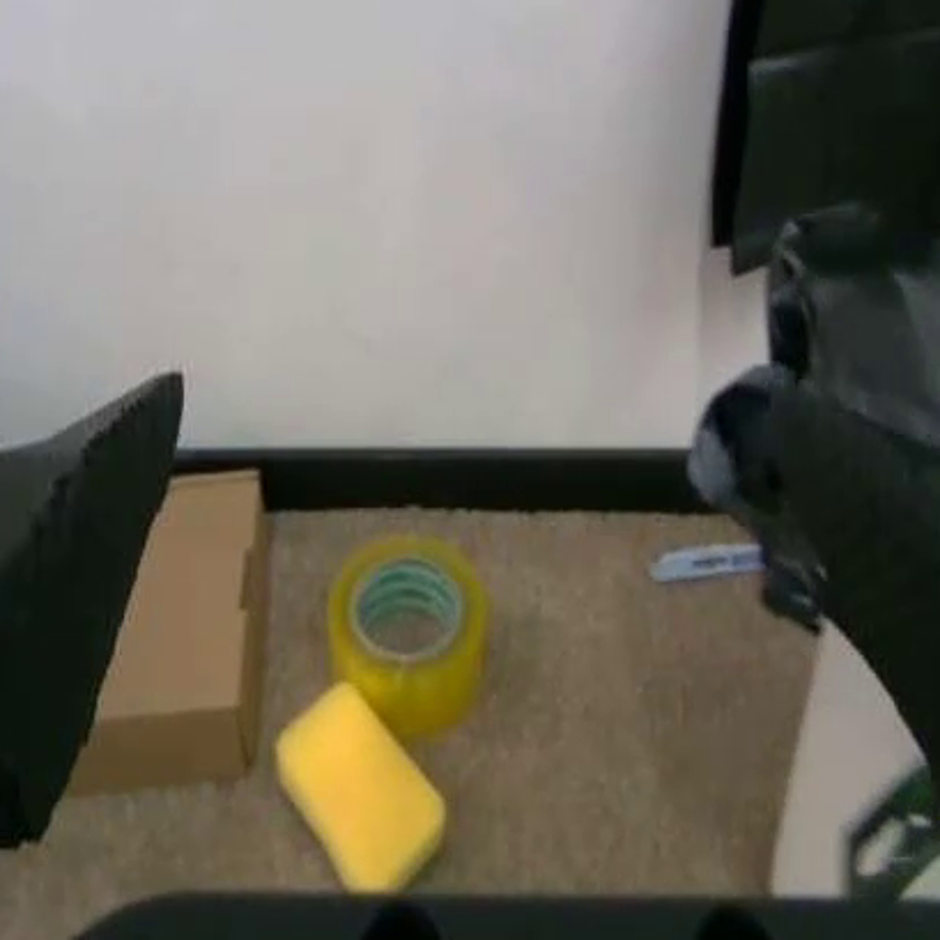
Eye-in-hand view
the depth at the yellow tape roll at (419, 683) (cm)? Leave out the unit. 53.0
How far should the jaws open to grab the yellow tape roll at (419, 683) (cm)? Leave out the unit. 11.5
